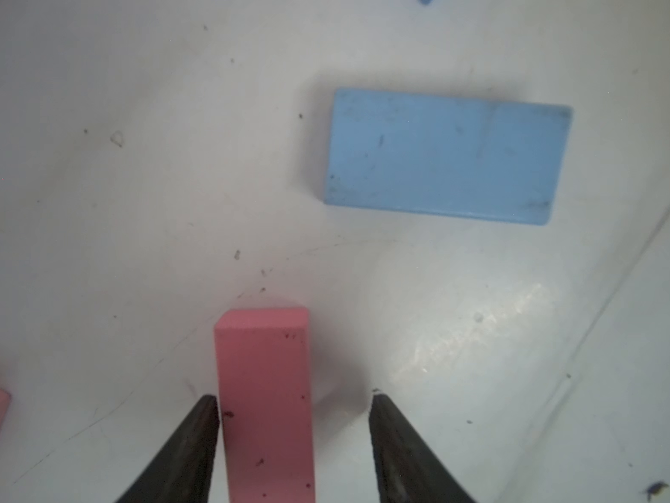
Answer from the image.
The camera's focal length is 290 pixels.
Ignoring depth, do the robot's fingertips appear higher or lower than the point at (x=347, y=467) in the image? Higher.
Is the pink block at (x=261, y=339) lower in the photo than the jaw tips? No.
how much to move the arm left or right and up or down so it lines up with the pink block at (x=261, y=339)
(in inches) Left: 0.4 inches and up: 1.2 inches.
